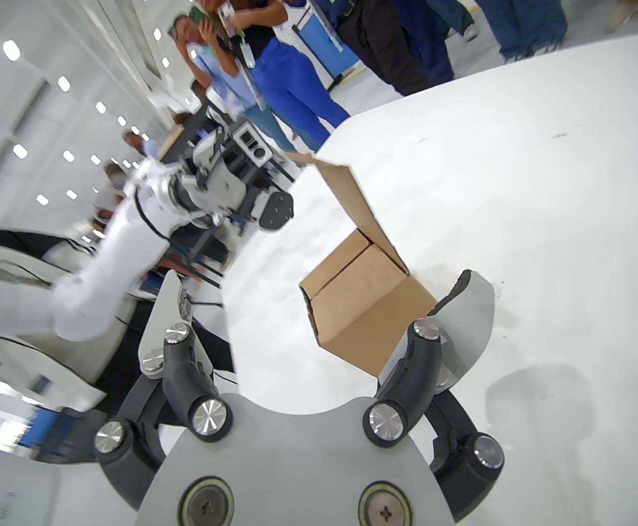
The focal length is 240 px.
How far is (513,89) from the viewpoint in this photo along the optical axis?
262mm

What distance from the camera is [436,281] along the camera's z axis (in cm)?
21.6

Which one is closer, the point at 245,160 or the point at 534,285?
the point at 534,285

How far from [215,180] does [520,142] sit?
13.07 inches

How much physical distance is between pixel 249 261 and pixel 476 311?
619mm

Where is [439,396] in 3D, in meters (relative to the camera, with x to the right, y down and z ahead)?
(0.044, 0.047, 0.077)

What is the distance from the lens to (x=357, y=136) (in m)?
0.554

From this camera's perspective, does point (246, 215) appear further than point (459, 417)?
Yes

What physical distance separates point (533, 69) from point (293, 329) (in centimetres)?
44.9

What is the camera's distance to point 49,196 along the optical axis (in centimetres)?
394.6

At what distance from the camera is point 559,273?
0.486 ft

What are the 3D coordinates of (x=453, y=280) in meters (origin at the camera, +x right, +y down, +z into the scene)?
(0.127, 0.023, 0.205)

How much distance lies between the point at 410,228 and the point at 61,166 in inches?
234.48

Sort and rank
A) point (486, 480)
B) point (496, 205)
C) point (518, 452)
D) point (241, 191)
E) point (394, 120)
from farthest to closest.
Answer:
point (394, 120), point (241, 191), point (496, 205), point (518, 452), point (486, 480)

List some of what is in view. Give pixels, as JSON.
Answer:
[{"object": "carton", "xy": [364, 304]}]

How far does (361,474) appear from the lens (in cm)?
4.8

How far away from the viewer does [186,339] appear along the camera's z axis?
0.268 ft

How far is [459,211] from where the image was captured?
237 millimetres
